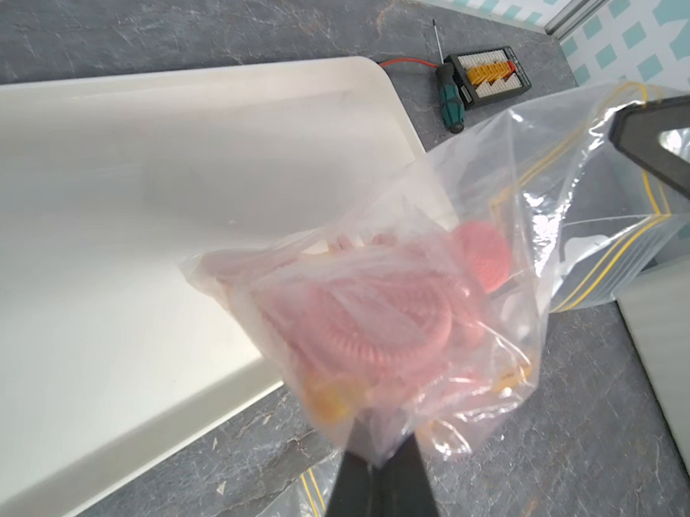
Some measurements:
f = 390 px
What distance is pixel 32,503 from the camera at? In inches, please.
It's roughly 8.6in from the lens.
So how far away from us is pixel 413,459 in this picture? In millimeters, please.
Roughly 80mm from the viewpoint.
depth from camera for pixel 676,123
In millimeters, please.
That's 142mm.
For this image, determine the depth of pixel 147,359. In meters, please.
Depth: 0.254m.
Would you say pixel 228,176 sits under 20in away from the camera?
yes
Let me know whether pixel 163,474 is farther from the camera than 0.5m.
no
